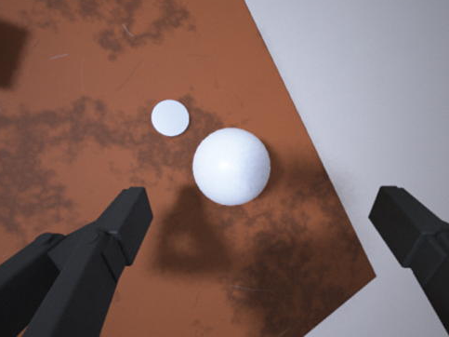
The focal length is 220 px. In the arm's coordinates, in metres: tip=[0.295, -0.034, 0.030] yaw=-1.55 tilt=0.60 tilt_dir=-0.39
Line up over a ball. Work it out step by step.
Ball: pixel (231, 167)
Where the gripper would land if lowered vertically: (249, 197)
Offset right in the image ≈ -0.012 m
Offset up in the image ≈ 0.016 m
Image right, in the arm's axes = (cos(yaw), sin(yaw)) = (cos(-1.55), sin(-1.55)) = (0.021, -1.000)
Image up, in the arm's axes = (-sin(yaw), cos(yaw)) = (1.000, 0.021)
Move = offset right · image right + offset up · image up = -0.012 · (0.021, -1.000) + 0.016 · (1.000, 0.021) = (0.016, 0.012) m
New position = tip + move = (0.295, -0.034) + (0.016, 0.012) = (0.311, -0.022) m
Distance to move = √(0.016² + 0.012²) = 0.02000 m
Lined up before the move (within 0.02 m)? 0.02000 ≥ 0.02, so no
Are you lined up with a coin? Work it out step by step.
Coin: pixel (170, 117)
Where the gripper would land if lowered vertically: (249, 197)
Offset right in the image ≈ -0.040 m
Offset up in the image ≈ 0.046 m
Image right, in the arm's axes = (cos(yaw), sin(yaw)) = (cos(-1.55), sin(-1.55)) = (0.021, -1.000)
Image up, in the arm's axes = (-sin(yaw), cos(yaw)) = (1.000, 0.021)
Move = offset right · image right + offset up · image up = -0.040 · (0.021, -1.000) + 0.046 · (1.000, 0.021) = (0.045, 0.041) m
New position = tip + move = (0.295, -0.034) + (0.045, 0.041) = (0.340, 0.007) m
Distance to move = √(0.045² + 0.041²) = 0.061 m
Lined up (within 0.02 m)? 0.061 ≥ 0.02, so no
